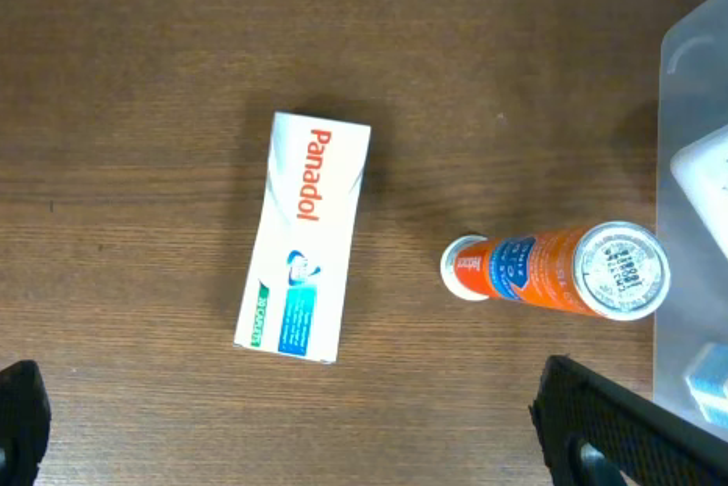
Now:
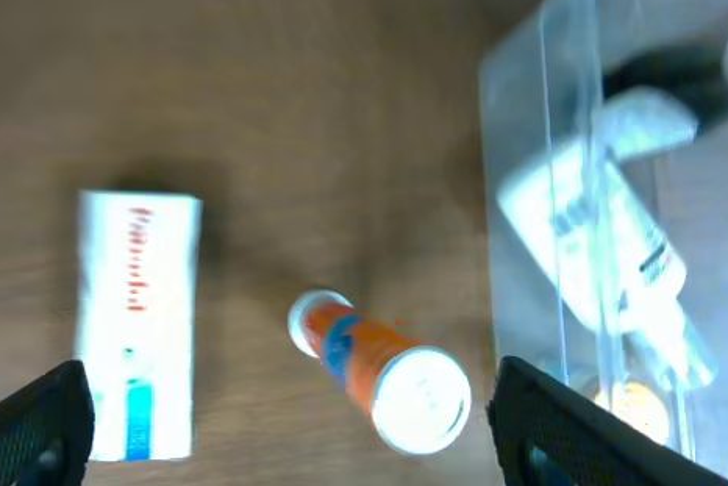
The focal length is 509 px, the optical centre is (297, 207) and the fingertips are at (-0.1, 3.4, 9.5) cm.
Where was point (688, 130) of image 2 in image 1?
out of view
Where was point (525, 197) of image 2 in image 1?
[709, 168]
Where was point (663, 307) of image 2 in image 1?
out of view
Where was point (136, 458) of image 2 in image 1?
[292, 353]
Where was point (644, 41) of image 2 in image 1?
out of view
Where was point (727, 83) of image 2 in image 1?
out of view
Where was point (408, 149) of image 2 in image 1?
[576, 113]
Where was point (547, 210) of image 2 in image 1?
out of view
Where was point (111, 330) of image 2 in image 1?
[283, 233]
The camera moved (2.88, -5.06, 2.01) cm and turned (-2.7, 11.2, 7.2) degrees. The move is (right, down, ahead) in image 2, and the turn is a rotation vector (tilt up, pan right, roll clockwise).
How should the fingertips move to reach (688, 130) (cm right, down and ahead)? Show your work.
Same point in image 1: out of view, so can't triangulate
Depth ≈ 23.5 cm
Right of the camera ≈ 18.3 cm
Down from the camera ≈ -3.6 cm
From the fingertips = (right, down, depth) − fingertips = (18.3, -3.6, 23.5) − (-0.1, 3.4, 9.5) = (18.4, -7.0, 14.0) cm
Would the fingertips close on that exact spot? no
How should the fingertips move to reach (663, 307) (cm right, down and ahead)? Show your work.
Same point in image 1: out of view, so can't triangulate
Depth ≈ 26.1 cm
Right of the camera ≈ 19.0 cm
Down from the camera ≈ 5.2 cm
From the fingertips = (right, down, depth) − fingertips = (19.0, 5.2, 26.1) − (-0.1, 3.4, 9.5) = (19.1, 1.8, 16.6) cm
Would the fingertips close on that exact spot? no
